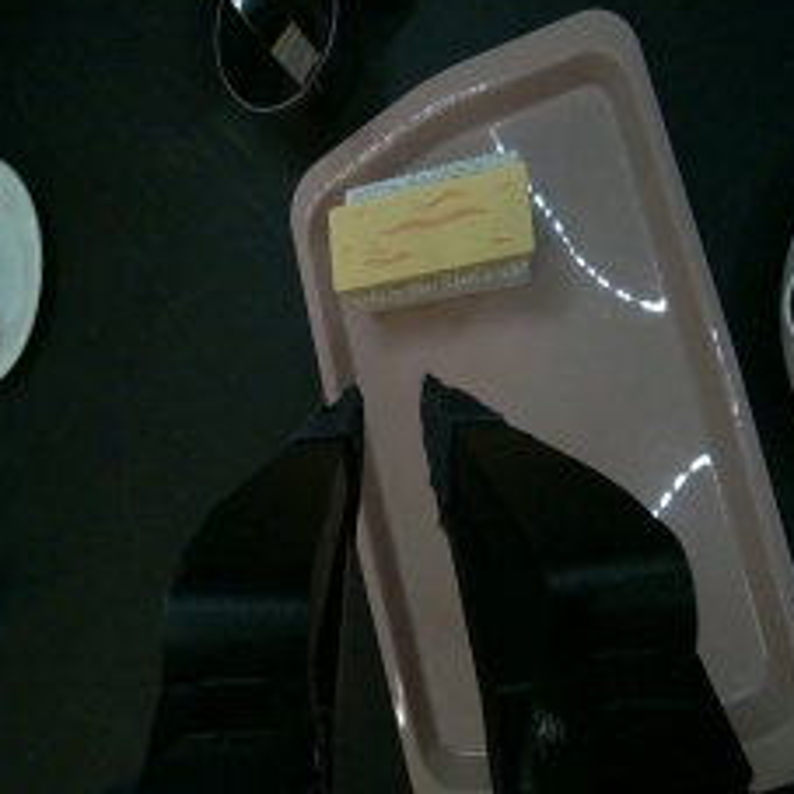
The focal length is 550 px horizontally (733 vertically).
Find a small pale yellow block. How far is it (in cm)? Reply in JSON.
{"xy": [484, 218], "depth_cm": 19.0}
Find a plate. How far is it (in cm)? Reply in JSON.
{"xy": [617, 355], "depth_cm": 20.3}
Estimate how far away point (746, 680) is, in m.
0.183
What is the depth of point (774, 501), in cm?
17.8
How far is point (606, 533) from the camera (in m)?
0.076
